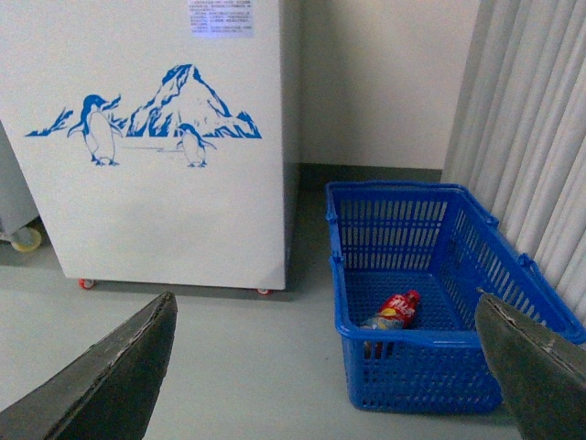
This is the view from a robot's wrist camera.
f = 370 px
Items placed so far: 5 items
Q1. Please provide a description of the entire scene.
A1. A large white cabinet-like unit decorated with a blue drawing of penguins and mountains stands on the left of a room with a pale grey floor. To its right, a blue crate containing a red and clear item rests on the floor, with pale vertical folds resembling a curtain behind it. Two dark gripper fingers are visible at the lower edges of the image.

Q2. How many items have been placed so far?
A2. So far, 5 items have been placed.

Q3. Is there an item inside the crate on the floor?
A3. Yes, there is an item inside the crate.

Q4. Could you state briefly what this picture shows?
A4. The picture shows a robotic gripper's view of a room with a blue crate on the floor beside a large white unit bearing a penguin drawing.

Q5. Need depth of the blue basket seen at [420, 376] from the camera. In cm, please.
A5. 57.5 cm

